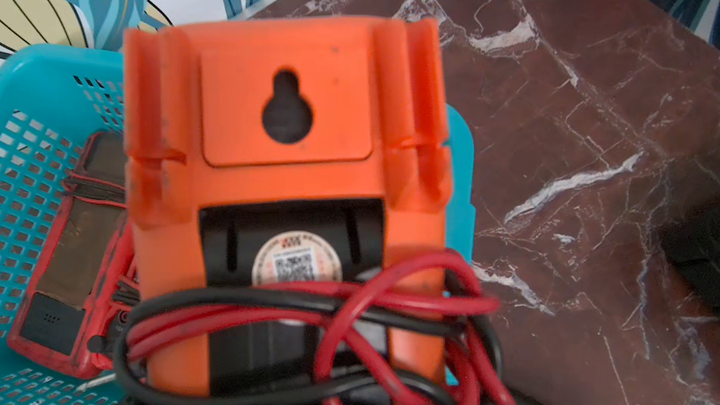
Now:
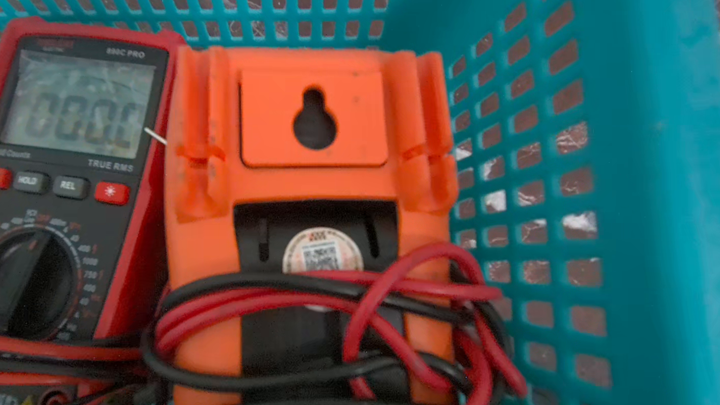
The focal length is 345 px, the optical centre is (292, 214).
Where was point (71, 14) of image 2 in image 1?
hidden
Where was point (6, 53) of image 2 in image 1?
hidden
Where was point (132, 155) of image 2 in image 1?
hidden
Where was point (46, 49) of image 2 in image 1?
hidden
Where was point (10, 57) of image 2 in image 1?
hidden
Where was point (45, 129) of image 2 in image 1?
hidden
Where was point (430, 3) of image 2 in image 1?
hidden
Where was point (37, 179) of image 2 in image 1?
hidden
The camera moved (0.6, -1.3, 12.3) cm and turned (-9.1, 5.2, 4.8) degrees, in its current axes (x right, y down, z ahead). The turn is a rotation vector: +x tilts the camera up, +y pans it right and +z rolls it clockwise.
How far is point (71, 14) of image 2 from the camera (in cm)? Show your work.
In image 1: hidden, so can't triangulate
Estimated depth ≈ 15.3 cm
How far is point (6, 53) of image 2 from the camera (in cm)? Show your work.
In image 1: hidden, so can't triangulate
Estimated depth ≈ 14.4 cm
